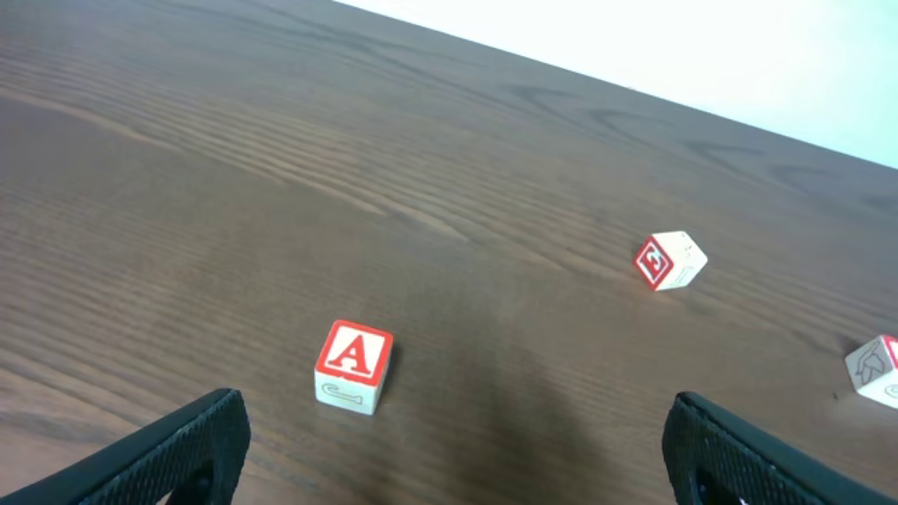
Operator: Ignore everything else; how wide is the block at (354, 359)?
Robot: 3.2 cm
